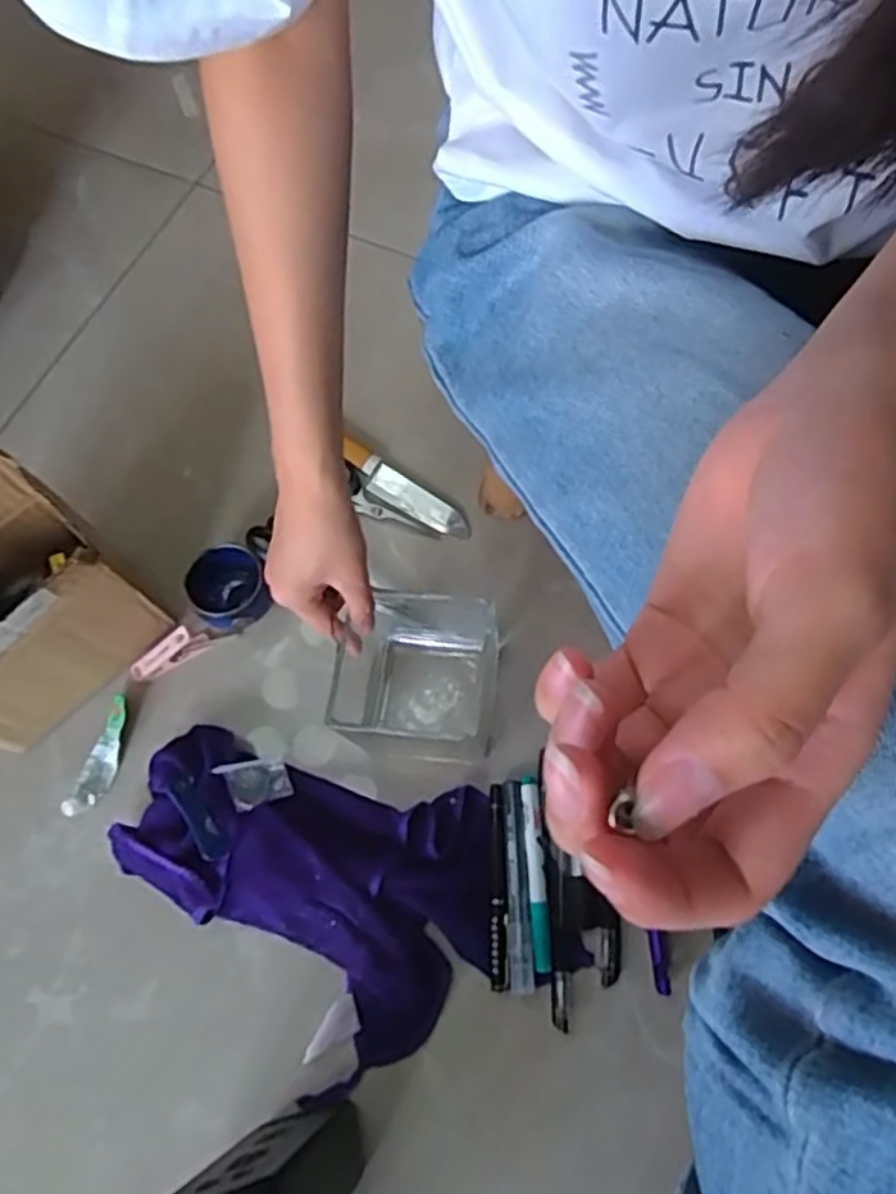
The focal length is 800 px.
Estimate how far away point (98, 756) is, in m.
0.580
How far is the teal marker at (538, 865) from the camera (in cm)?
54.9
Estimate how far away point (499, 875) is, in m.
0.545
